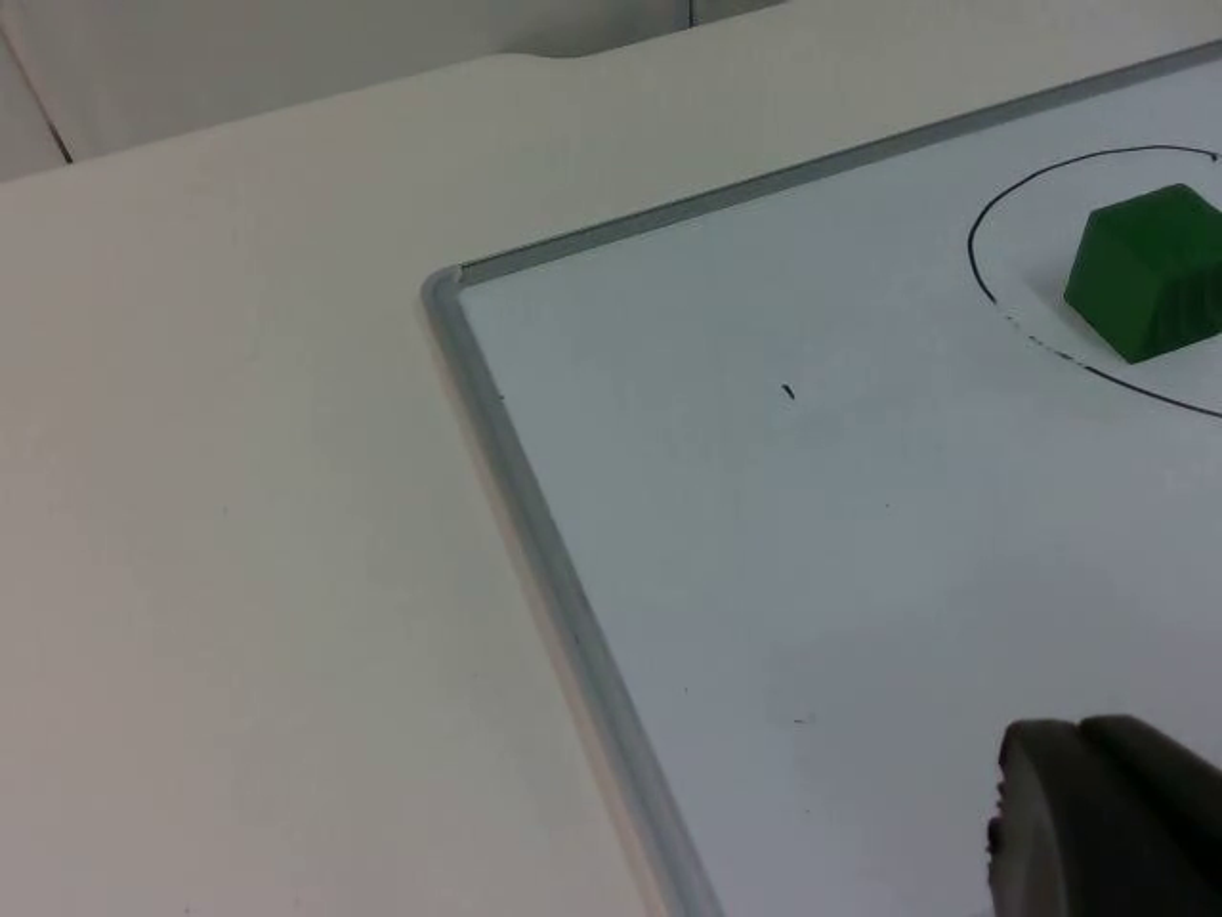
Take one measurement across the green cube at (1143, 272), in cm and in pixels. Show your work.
Actual size ≈ 7.0 cm
Opposite edges: (1143, 195), (1143, 360)
Size in the image = 360 − 195 = 165 px
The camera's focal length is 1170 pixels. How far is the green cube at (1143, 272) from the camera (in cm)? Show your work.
Distance from the camera = focal length × actual size ÷ size in the image = 1170 × 7.0 ÷ 165 = 49.6 cm
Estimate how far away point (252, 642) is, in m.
0.461
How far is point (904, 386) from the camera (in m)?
0.521
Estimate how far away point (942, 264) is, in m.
0.571
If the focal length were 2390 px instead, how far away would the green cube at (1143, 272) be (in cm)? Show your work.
Distance from the camera = focal length × actual size ÷ size in the image = 2390 × 7.0 ÷ 165 = 101.4 cm
